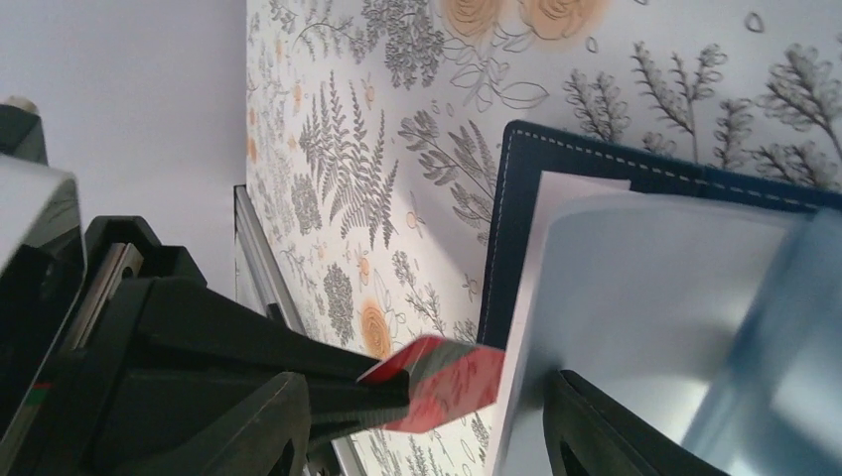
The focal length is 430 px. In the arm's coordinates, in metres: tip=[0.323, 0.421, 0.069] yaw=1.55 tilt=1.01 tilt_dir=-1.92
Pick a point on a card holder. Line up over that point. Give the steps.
Card holder: at (542, 149)
Where the gripper would land: (596, 336)
Offset right in the image ≈ -0.016 m
Offset up in the image ≈ 0.055 m
Image right, in the arm's axes = (cos(yaw), sin(yaw)) = (cos(1.55), sin(1.55)) = (0.021, 1.000)
Image up, in the arm's axes = (-sin(yaw), cos(yaw)) = (-1.000, 0.021)
Move = offset right × image right + offset up × image up = -0.016 × (0.021, 1.000) + 0.055 × (-1.000, 0.021) = (-0.055, -0.015) m
New position = tip + move = (0.323, 0.421) + (-0.055, -0.015) = (0.268, 0.406) m
Distance to move = √((-0.055)² + (-0.015)²) = 0.057 m
Lined up to begin with (within 0.02 m)? 0.057 ≥ 0.02, so no
